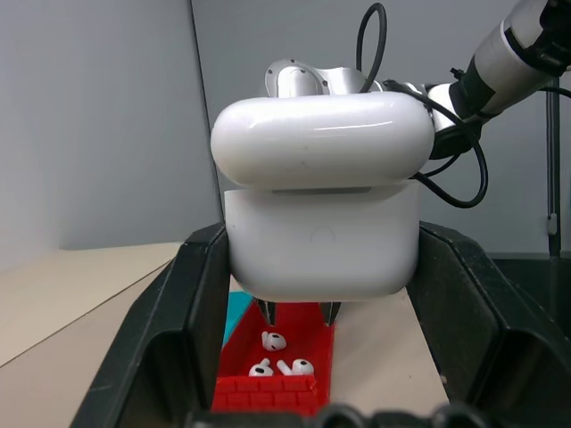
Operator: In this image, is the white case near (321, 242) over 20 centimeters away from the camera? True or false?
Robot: false
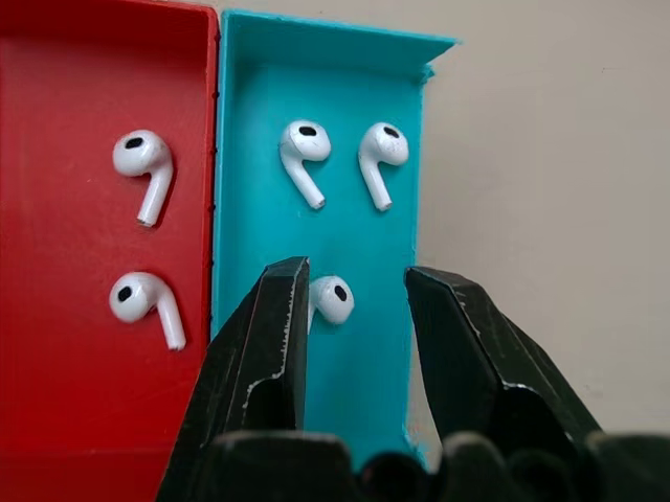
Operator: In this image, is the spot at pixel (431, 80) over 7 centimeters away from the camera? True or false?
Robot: true
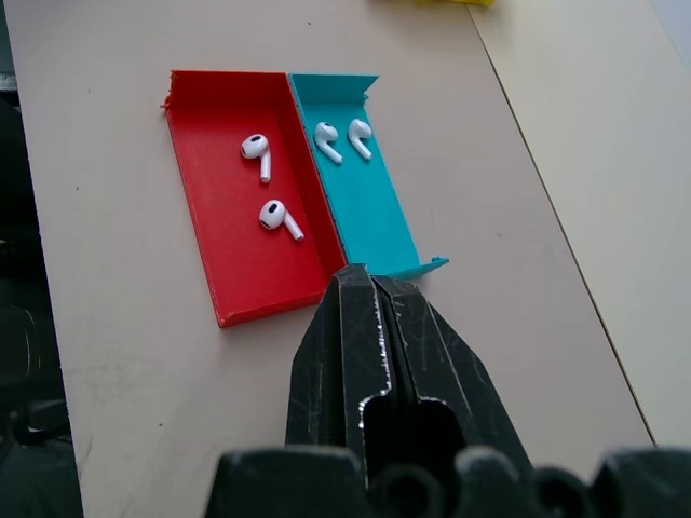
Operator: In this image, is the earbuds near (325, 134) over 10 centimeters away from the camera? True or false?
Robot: true
